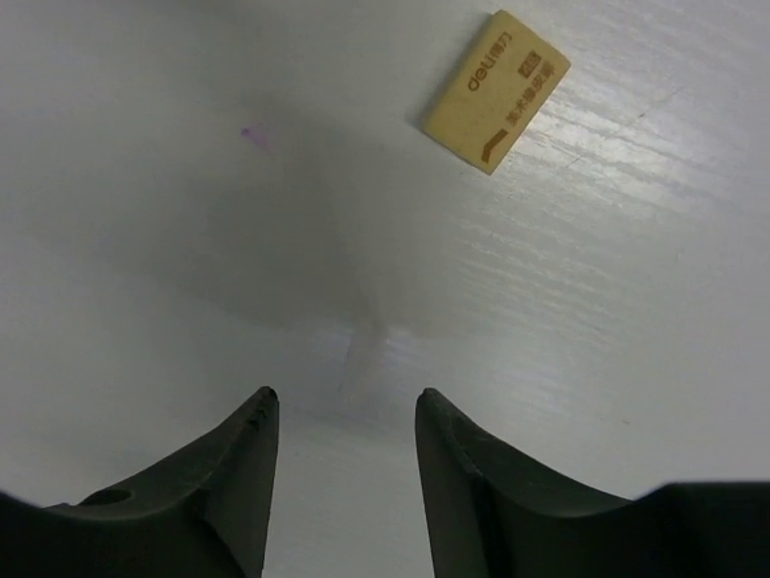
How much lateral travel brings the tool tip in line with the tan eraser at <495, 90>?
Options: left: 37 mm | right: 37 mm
right: 37 mm

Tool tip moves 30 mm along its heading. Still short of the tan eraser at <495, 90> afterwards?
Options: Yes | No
Yes

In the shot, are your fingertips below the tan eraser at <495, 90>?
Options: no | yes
yes

